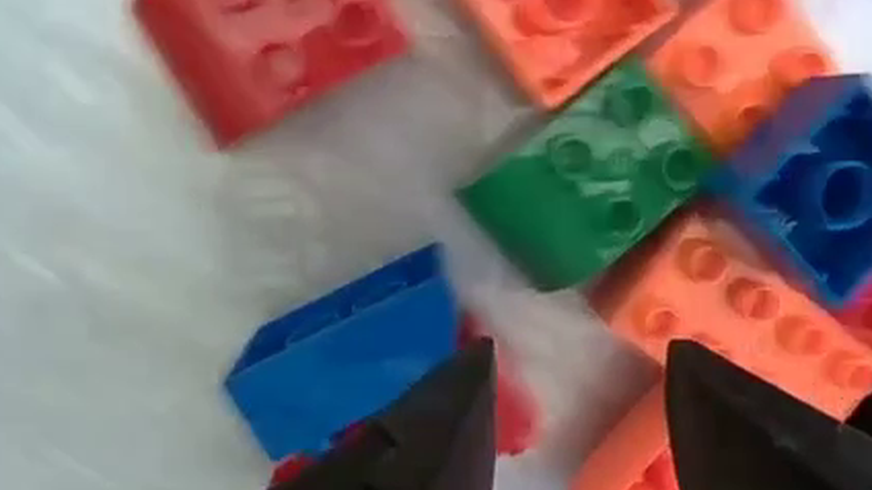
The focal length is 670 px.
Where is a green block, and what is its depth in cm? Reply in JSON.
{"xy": [576, 196], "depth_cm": 13.8}
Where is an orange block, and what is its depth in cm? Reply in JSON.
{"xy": [741, 54], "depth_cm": 13.6}
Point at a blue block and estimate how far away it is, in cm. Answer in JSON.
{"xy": [831, 194], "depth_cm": 12.7}
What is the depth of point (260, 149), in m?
0.147
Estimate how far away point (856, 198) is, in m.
0.126
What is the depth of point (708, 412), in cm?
8.7
